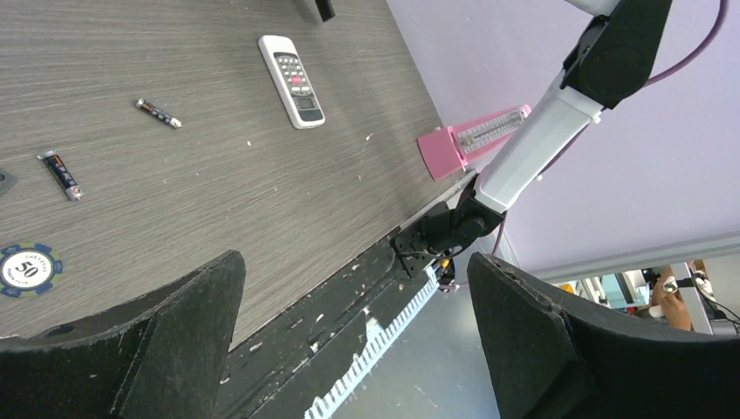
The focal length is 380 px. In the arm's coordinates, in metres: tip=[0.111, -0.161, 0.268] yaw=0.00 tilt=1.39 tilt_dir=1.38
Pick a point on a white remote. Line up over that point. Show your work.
White remote: pixel (284, 63)
Where the gripper would land: (144, 325)
Offset right in the picture ≈ 0.088 m
Offset up in the picture ≈ 0.349 m
Picture right, in the arm's axes = (cos(yaw), sin(yaw)) = (cos(0.00), sin(0.00)) = (1.000, 0.000)
Picture up, in the arm's axes = (-sin(yaw), cos(yaw)) = (0.000, 1.000)
Move = offset right × picture right + offset up × picture up = 0.088 × (1.000, 0.000) + 0.349 × (0.000, 1.000) = (0.088, 0.349) m
New position = tip + move = (0.111, -0.161) + (0.088, 0.349) = (0.199, 0.188) m
Length of the move = √(0.088² + 0.349²) = 0.360 m
Lined up before moving (within 0.02 m)? 0.360 ≥ 0.02, so no
